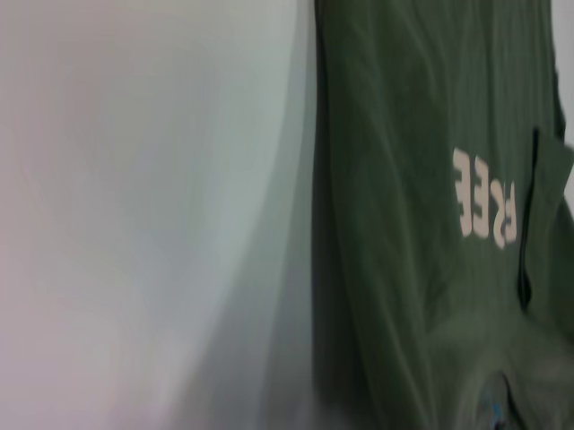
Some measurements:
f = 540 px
1. Could you estimate how far the surface at (x=534, y=61) is from the camera?
about 50.8 cm
